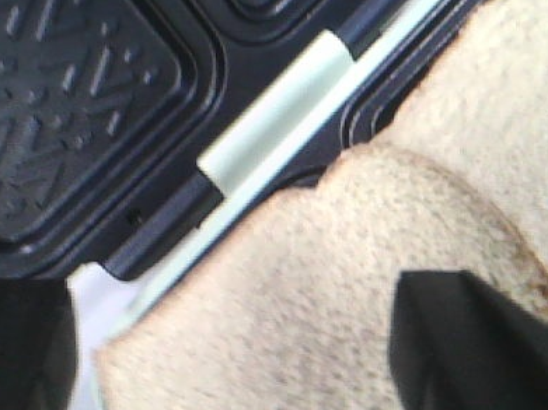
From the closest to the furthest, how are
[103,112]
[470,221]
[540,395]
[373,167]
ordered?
1. [540,395]
2. [470,221]
3. [373,167]
4. [103,112]

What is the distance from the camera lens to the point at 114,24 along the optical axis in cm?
22.7

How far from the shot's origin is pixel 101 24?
225 mm

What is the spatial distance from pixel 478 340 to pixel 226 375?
0.431 feet

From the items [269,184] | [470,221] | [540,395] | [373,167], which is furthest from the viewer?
[269,184]

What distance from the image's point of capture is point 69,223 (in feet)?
0.807

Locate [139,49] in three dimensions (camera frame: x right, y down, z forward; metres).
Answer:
(-0.047, -0.055, 0.236)

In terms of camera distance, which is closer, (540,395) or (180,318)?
(540,395)

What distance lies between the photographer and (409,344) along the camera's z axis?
0.103 meters

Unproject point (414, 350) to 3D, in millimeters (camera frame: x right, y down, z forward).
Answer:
(19, 20, 102)

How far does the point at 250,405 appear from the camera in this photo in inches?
8.17

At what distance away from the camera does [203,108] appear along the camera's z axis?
0.848ft

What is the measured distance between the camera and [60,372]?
103mm

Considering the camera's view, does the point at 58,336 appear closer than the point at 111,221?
Yes

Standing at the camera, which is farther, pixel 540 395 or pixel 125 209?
pixel 125 209

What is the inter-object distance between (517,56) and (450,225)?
7.2 centimetres

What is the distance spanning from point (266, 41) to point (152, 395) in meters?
0.134

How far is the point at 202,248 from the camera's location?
266 millimetres

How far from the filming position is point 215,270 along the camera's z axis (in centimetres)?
22.9

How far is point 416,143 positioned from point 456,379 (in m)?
0.153

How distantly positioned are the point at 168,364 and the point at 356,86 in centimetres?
13.0

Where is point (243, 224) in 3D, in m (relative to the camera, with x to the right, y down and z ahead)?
(-0.010, 0.007, 0.232)

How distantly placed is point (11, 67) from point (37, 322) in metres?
0.136
